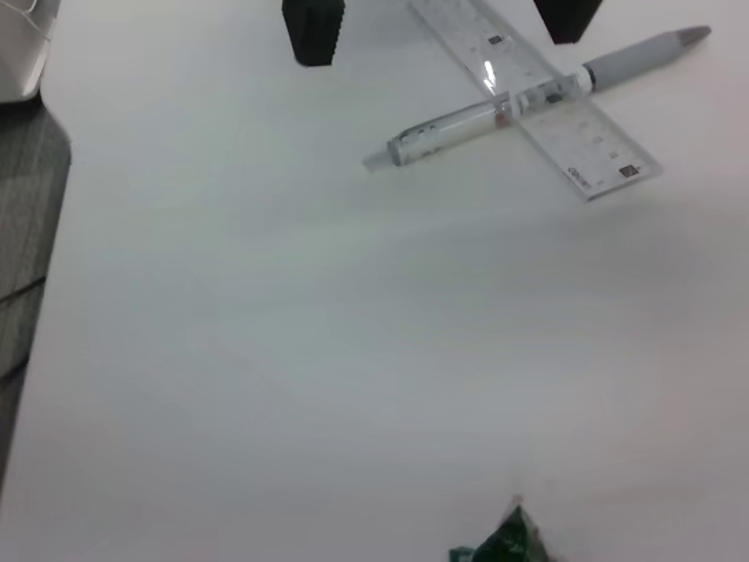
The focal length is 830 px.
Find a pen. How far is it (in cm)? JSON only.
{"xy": [625, 65], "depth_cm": 33.2}
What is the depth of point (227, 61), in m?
0.39
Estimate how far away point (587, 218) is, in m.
0.30
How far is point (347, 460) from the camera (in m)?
0.26
